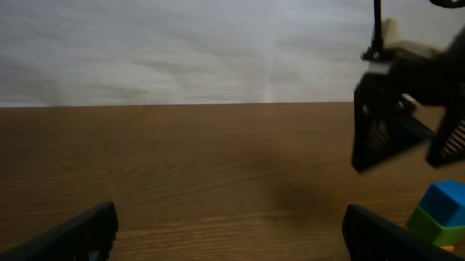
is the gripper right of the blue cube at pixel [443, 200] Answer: no
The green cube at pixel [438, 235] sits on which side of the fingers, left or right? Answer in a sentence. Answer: In the photo, the green cube at pixel [438, 235] is found to the right of the gripper.
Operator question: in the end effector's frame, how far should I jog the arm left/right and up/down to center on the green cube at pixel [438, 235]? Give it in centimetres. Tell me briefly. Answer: It's 18.9 centimetres to the right and 10.8 centimetres down.
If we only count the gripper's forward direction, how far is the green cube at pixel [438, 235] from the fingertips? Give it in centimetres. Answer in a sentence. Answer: The axial distance from the jaws to the green cube at pixel [438, 235] is 9.2 centimetres.
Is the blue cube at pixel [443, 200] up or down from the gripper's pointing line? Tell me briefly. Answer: The gripper should go down.
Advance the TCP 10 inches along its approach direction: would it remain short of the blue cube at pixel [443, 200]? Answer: no
